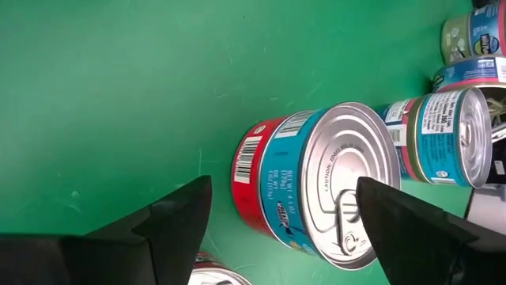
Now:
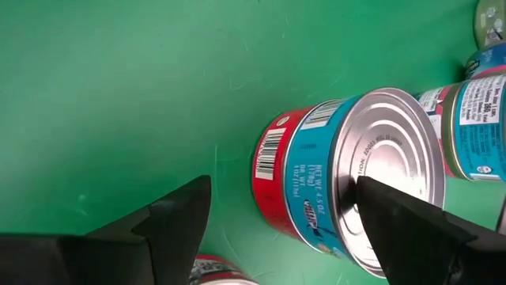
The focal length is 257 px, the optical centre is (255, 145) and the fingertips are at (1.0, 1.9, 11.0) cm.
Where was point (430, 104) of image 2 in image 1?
[398, 114]
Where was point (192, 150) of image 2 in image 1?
[178, 155]
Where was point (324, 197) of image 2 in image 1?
[294, 199]
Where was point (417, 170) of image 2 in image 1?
[377, 175]
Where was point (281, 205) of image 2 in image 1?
[256, 206]
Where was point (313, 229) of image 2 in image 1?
[285, 228]
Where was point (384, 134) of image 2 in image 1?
[348, 142]
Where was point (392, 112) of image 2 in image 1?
[355, 123]
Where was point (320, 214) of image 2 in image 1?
[291, 214]
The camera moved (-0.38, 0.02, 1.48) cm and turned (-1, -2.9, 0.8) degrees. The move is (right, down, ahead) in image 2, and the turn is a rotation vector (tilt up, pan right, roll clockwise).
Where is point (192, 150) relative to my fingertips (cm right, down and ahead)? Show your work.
In image 1: (178, 155)
Lens distortion: small
Corrected for the turn = (178, 155) rotated by (1, 2.9, -0.8) degrees = (192, 151)
Shift in y = 151 - 150 = 1 px, too small to triangulate
Depth ≈ 13.3 cm
Right of the camera = (x - centre x) × depth / focal length = (192 - 255) × 13.3 / 257 = -3.3 cm
Down from the camera = (y - centre y) × depth / focal length = (150 - 145) × 13.3 / 257 = 0.3 cm
From the fingertips = (right, down, depth) - fingertips = (-3.3, 0.3, 13.3) - (1.0, 1.9, 11.0) = (-4.3, -1.6, 2.3) cm
If I closed now, would that point be between the fingertips? no
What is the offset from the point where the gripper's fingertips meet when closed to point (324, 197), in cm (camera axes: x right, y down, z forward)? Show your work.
In image 1: (294, 199)
Lens distortion: small
Corrected for the turn = (294, 199) rotated by (1, 2.9, -0.8) degrees = (308, 194)
Shift in x = 308 - 324 = -16 px
Pixels from centre = 308 - 255 = 53 px
Depth = (focal length × move right - pixels from centre × move ahead) / shift = (257 × (-0.38) - 53 × 1.48) / (-16) = (-97.66 - 78.44) / (-16) = -176.1 / (-16) = 11.0 cm
Right of the camera = (x - centre x) × depth / focal length = (324 - 255) × 11.0 / 257 = 3.0 cm
Down from the camera = (y - centre y) × depth / focal length = (197 - 145) × 11.0 / 257 = 2.2 cm
From the fingertips = (right, down, depth) - fingertips = (3.0, 2.2, 11.0) - (1.0, 1.9, 11.0) = (2.0, 0.3, 0.0) cm
If I closed now, would that point be between the fingertips? yes
